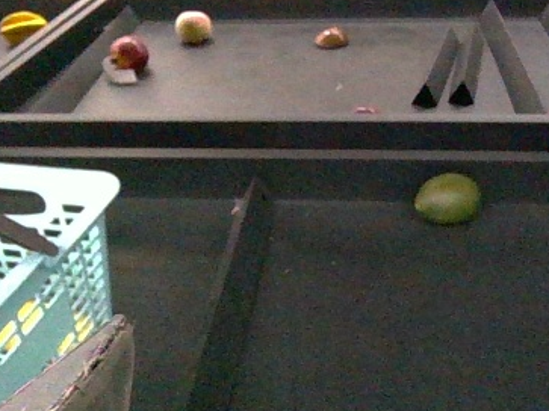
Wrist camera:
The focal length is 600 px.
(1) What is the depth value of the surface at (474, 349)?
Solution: 616 millimetres
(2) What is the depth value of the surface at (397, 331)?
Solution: 650 millimetres
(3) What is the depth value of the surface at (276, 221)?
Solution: 837 millimetres
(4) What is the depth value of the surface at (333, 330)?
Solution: 662 millimetres
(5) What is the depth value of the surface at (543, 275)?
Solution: 698 millimetres
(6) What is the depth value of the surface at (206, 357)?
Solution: 560 millimetres
